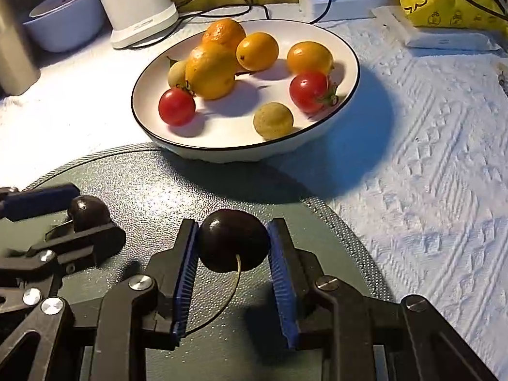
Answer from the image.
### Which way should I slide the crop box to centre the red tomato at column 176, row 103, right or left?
left

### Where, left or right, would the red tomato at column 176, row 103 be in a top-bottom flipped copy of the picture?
left

